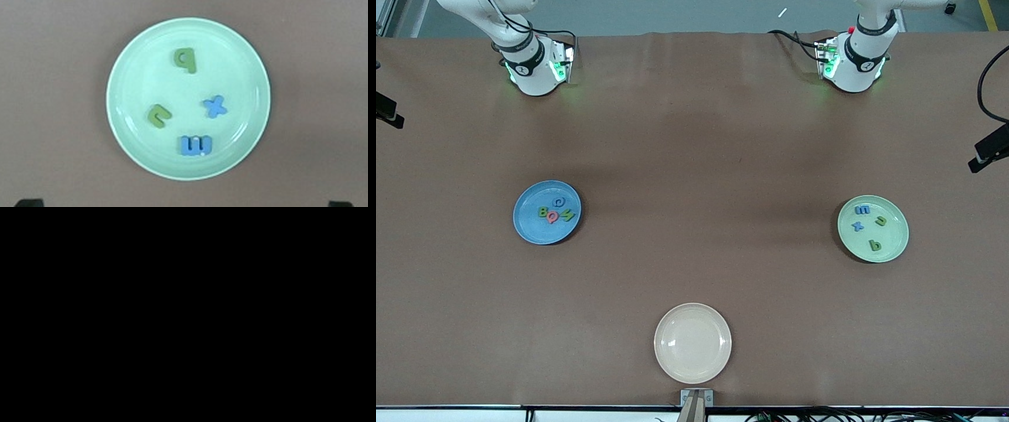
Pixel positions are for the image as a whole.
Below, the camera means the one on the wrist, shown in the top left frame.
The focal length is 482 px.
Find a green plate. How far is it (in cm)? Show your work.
Position in the image: (237, 67)
Opposite edges: (106, 99), (270, 99)
Span in pixels = 270 - 106 = 164 px
Physical span ≈ 20.0 cm
Distance from the camera = focal length × physical span / span in pixels = 482 × 20.0 / 164 = 58.8 cm
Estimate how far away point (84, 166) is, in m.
0.602
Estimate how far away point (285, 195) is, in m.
0.629
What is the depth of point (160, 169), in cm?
59.2
